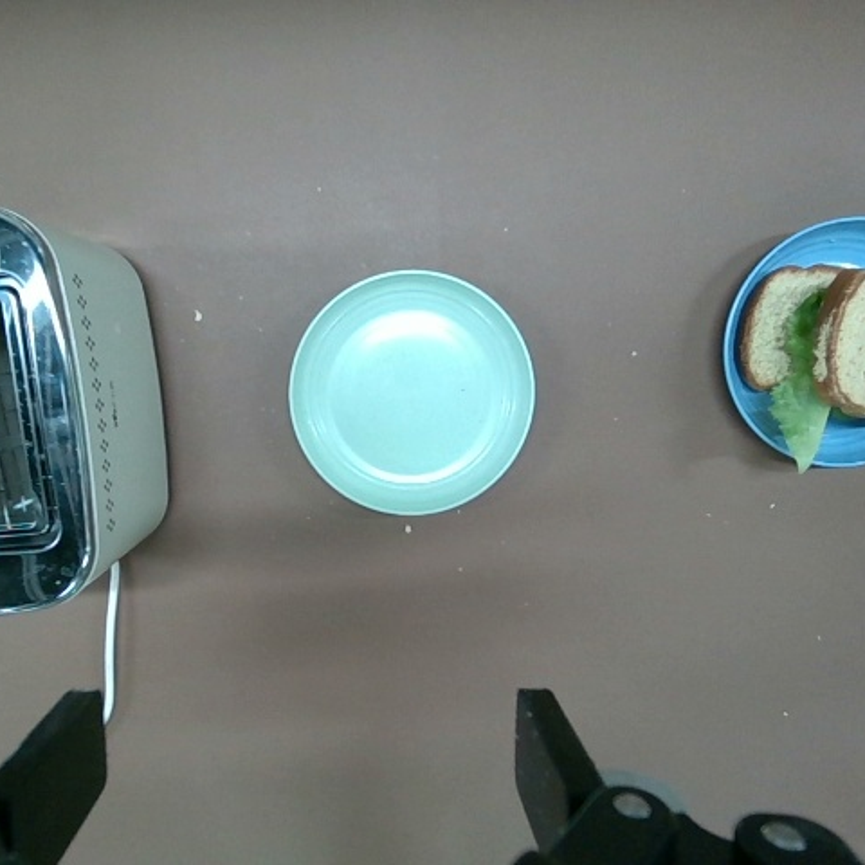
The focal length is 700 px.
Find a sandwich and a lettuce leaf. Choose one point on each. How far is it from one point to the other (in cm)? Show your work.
Sandwich: pixel (833, 337), depth ≈ 49.4 cm
Lettuce leaf: pixel (797, 409), depth ≈ 52.8 cm
Gap across the image ≈ 5.0 cm
Depth gap = 52.8 - 49.4 = 3.4 cm
Total distance = sqrt(gap across the image^2 + depth gap^2) = sqrt(5.0^2 + 3.4^2) = 6.0 cm
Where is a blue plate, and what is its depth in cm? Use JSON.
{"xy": [853, 242], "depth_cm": 55.9}
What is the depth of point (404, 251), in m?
0.57
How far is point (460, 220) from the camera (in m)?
0.57
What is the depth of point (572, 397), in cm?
58.7
